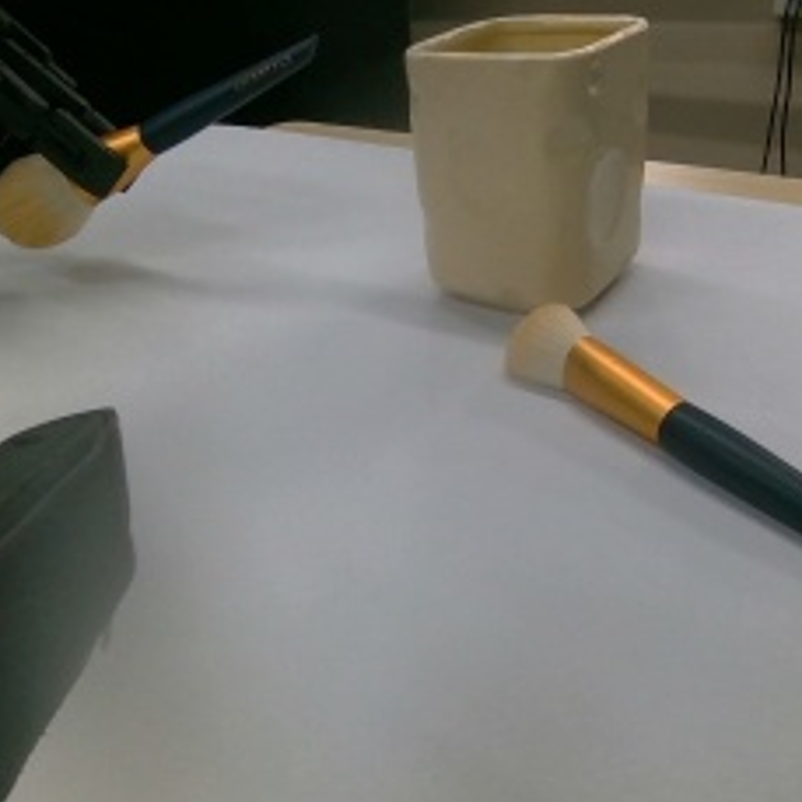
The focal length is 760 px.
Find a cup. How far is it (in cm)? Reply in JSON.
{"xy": [527, 82], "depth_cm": 27.2}
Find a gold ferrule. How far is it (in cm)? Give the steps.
Pixel: (604, 379)
Edge pixels: (604, 412), (635, 365)
Span in the image = sqrt((635 - 604)**2 + (412 - 365)**2) = 56 px
Actual span ~ 1.9 cm
Distance = focal length * actual span / span in the image = 760 * 1.9 / 56 = 25.8 cm
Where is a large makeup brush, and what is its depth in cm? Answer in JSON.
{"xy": [43, 208], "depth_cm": 37.8}
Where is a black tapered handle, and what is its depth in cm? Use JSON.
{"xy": [702, 443], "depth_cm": 23.1}
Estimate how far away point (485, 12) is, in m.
1.609
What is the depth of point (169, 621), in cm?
21.2
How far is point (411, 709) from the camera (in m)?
0.181
